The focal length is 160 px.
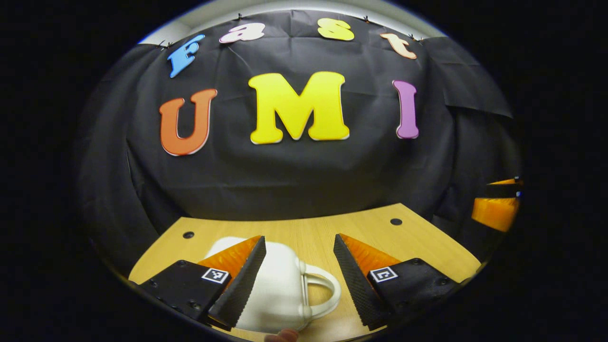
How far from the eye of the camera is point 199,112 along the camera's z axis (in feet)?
1.473

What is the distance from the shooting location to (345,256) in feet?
0.338

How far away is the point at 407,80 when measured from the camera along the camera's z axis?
47.1 centimetres

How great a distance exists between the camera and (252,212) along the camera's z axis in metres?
0.566

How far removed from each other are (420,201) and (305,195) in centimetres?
63.9

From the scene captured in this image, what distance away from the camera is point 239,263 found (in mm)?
85

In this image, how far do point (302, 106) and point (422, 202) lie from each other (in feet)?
2.663

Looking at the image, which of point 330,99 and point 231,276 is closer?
point 231,276

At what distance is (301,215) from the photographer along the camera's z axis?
0.595m

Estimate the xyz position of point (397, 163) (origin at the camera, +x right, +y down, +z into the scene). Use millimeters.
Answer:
(414, -51, 573)

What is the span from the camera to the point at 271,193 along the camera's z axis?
0.553 meters

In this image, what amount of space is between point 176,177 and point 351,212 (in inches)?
30.94

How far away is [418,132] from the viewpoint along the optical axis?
536mm

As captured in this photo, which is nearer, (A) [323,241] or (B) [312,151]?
(A) [323,241]

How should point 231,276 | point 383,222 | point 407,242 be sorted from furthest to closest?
point 383,222, point 407,242, point 231,276

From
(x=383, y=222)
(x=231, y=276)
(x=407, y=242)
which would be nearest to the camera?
(x=231, y=276)

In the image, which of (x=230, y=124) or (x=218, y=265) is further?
(x=230, y=124)

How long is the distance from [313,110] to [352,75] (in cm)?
25.1

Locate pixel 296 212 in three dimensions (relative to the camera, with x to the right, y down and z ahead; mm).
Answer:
(-24, 173, 587)

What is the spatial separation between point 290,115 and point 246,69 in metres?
0.293

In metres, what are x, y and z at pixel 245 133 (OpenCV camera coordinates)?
(-0.202, -0.162, 0.491)

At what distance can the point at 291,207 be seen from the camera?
22.76 inches

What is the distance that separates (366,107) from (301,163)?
0.355 metres
